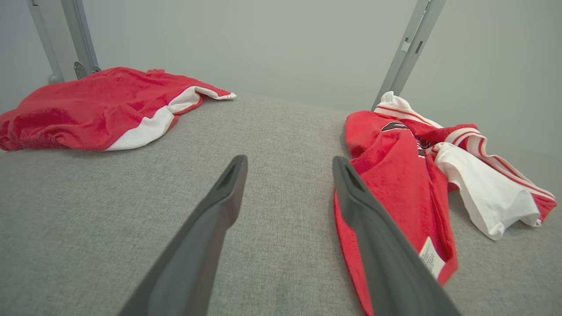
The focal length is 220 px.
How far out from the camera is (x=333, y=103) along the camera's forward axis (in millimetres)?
742

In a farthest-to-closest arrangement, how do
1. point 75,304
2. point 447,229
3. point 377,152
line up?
point 377,152
point 447,229
point 75,304

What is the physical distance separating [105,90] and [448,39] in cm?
84.4

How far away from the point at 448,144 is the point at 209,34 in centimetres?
67.4

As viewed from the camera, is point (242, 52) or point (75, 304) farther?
point (242, 52)

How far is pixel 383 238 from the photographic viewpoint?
67 mm

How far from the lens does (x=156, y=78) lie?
392 millimetres

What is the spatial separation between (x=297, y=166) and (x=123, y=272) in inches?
7.37

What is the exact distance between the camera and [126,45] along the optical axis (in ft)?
2.251

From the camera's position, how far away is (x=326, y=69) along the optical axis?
682 millimetres

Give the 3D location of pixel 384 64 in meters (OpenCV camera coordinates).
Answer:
(0.325, -0.269, 0.658)

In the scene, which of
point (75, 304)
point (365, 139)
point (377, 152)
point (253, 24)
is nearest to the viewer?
point (75, 304)

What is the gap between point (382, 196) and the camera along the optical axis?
0.663 ft

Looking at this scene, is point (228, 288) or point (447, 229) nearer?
point (228, 288)

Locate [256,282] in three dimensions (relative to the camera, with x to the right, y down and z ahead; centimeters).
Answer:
(-1.7, 9.9, 15.9)

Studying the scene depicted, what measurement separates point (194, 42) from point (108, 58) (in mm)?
327

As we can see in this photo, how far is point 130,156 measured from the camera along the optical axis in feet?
0.775

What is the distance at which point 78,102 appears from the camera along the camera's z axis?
0.241 m

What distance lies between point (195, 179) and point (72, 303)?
0.415 feet

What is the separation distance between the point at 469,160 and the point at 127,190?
14.88 inches

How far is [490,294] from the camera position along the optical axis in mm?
174

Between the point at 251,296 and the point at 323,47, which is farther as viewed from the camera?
the point at 323,47

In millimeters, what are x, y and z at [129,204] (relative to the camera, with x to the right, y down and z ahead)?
(-136, 48, 191)
